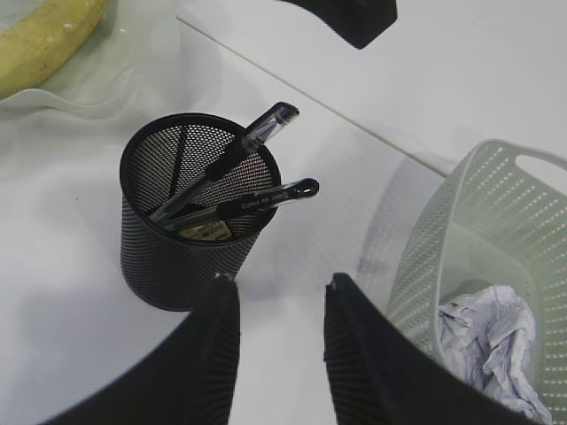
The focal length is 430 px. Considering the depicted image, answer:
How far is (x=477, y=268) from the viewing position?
0.380 metres

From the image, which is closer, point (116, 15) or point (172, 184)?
point (172, 184)

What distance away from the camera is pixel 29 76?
12.31 inches

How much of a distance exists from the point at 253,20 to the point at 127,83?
0.180m

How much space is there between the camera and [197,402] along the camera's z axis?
6.6 centimetres

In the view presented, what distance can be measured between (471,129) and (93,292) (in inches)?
16.41

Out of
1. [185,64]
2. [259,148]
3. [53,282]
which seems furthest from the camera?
[185,64]

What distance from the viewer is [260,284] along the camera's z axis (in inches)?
12.33

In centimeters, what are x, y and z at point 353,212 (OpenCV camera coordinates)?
(5.9, 1.4, 37.7)

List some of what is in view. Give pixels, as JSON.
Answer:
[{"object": "black mesh pen holder", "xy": [182, 252]}]

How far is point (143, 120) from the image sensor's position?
361mm

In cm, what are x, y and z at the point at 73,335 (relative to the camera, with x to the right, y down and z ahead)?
(-12.6, 8.3, 25.9)

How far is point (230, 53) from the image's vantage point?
44.1 centimetres

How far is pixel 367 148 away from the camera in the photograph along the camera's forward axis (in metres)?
0.425

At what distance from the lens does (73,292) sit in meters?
0.272

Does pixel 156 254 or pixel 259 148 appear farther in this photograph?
pixel 259 148

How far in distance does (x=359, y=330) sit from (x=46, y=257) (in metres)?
0.255
